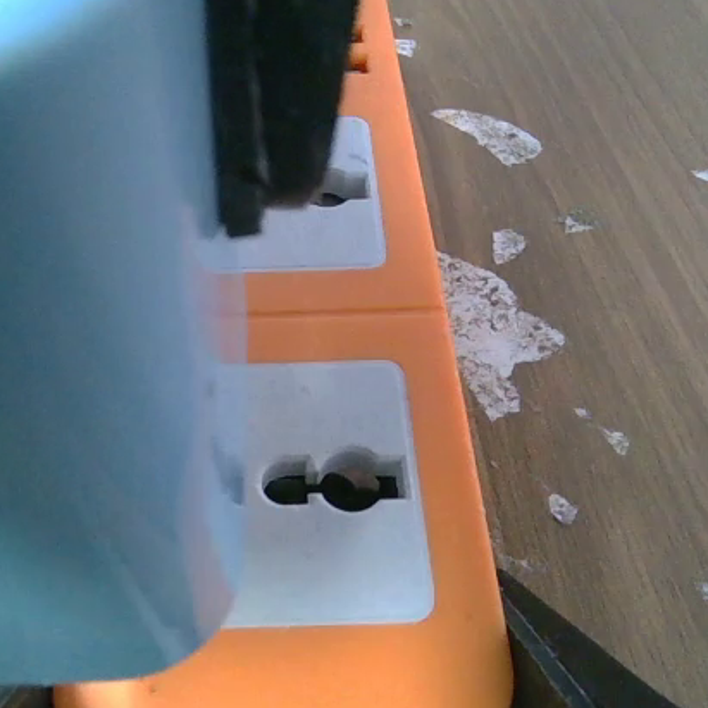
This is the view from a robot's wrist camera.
<question>Robot, is the orange socket strip @ 273,703 under 0.6 inches from your finger tips?
[A] No [B] Yes</question>
<answer>[A] No</answer>
